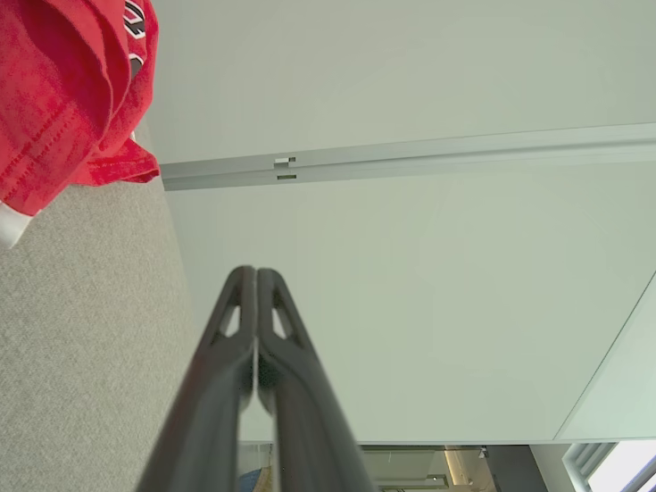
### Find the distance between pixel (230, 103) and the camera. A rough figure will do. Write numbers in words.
twenty-seven inches

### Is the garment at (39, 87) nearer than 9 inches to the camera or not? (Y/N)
Y

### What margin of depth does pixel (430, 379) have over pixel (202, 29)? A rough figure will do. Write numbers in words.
nineteen inches

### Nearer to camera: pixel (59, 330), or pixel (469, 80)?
pixel (59, 330)

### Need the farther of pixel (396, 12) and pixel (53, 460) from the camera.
pixel (396, 12)

